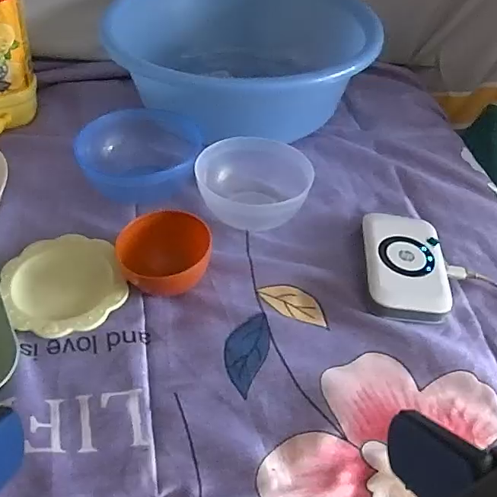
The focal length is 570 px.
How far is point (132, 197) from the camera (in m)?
0.446
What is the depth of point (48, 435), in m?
0.316
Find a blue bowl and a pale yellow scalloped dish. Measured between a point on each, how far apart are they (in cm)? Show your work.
Blue bowl: at (240, 51), depth ≈ 63.0 cm
Pale yellow scalloped dish: at (62, 285), depth ≈ 39.8 cm
Offset across the image ≈ 30.9 cm
Depth offset = 63.0 - 39.8 = 23.2 cm
Straight-line distance = sqrt(offset across the image^2 + depth offset^2) = sqrt(30.9^2 + 23.2^2) = 38.6 cm
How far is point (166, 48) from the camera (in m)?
0.599
